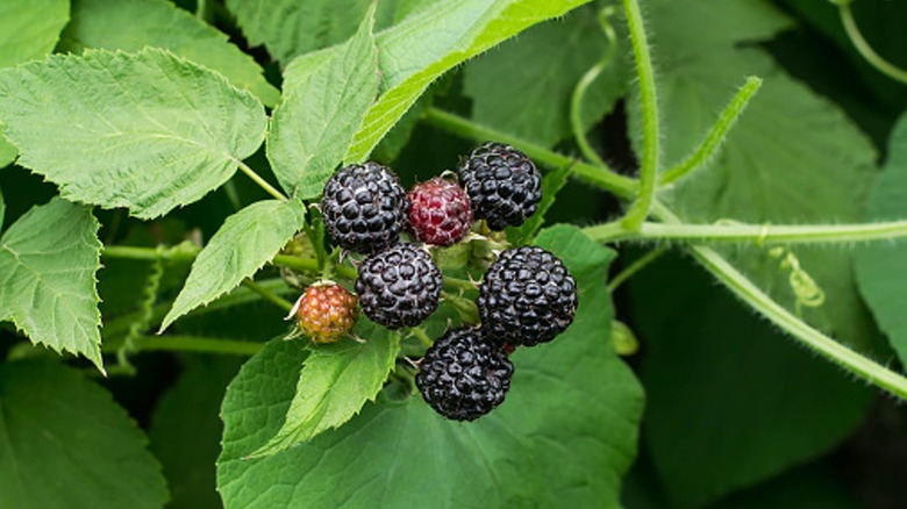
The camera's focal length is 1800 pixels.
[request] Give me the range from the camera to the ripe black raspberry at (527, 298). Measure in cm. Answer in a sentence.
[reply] From the look of it, the ripe black raspberry at (527, 298) is 23.0 centimeters from the camera.
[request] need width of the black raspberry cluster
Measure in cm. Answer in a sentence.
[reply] In reality, the black raspberry cluster is 3.3 centimeters wide.
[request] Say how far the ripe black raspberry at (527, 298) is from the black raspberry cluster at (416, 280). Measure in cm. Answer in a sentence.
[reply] The 3D distance between the ripe black raspberry at (527, 298) and the black raspberry cluster at (416, 280) comes to 1.4 centimeters.
